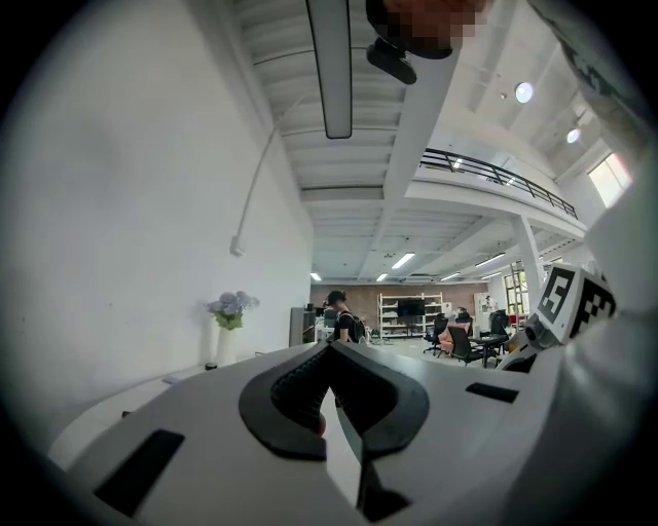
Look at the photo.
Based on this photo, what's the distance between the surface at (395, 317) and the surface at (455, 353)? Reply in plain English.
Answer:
The distance of the surface at (395, 317) from the surface at (455, 353) is about 228 cm.
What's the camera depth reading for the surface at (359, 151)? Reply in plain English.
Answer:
The surface at (359, 151) lies at roughly 136 cm from the camera.
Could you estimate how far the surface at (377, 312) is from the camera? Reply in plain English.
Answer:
The distance from the camera to the surface at (377, 312) is 464 cm.
